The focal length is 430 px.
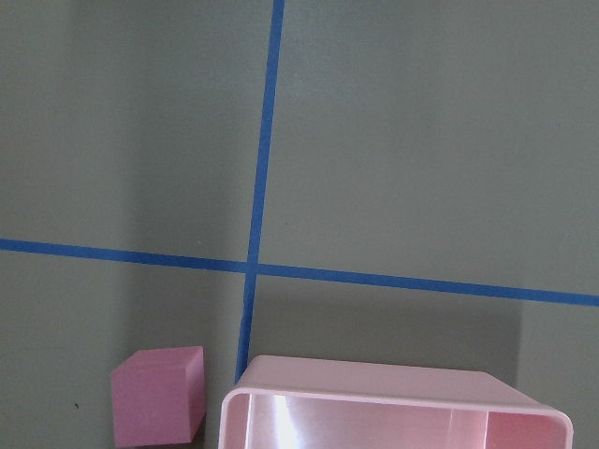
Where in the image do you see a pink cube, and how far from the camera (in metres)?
(159, 394), 0.338 metres

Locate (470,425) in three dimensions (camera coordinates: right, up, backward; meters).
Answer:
(0.161, -0.191, -0.406)

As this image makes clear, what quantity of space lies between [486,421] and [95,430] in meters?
0.366

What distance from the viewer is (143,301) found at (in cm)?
39.8

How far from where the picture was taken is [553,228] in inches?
15.92

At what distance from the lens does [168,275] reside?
0.398 meters

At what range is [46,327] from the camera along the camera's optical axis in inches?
15.65

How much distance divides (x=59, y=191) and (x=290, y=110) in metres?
0.224

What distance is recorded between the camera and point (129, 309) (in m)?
0.398

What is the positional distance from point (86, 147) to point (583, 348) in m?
0.501

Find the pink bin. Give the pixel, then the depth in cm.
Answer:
[375, 401], 29.8 cm

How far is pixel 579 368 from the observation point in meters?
0.408

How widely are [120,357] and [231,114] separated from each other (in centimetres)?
24.7

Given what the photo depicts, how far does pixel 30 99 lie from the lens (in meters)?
0.392

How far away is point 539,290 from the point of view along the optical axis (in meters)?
0.406

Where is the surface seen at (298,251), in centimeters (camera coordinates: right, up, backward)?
(-0.1, -2.6, -40.0)
